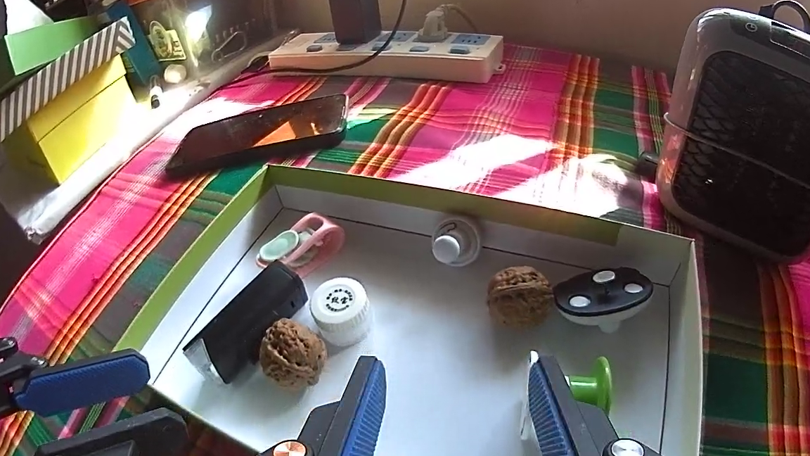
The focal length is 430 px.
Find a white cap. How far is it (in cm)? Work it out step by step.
Position in the image: (341, 310)
Edges: (328, 280), (356, 343)
Apparent size = √((356 − 328)² + (343 − 280)²) = 69 px
Physical size ≈ 3.2 cm
Depth = focal length × physical size / apparent size = 430 × 3.2 / 69 = 19.9 cm
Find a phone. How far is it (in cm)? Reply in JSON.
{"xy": [260, 134], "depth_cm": 31.8}
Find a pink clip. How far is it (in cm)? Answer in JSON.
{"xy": [309, 238], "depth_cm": 21.6}
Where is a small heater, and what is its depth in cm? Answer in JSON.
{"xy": [763, 140], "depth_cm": 17.3}
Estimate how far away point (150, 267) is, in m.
0.240
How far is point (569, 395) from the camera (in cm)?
9.6
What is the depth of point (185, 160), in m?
0.303
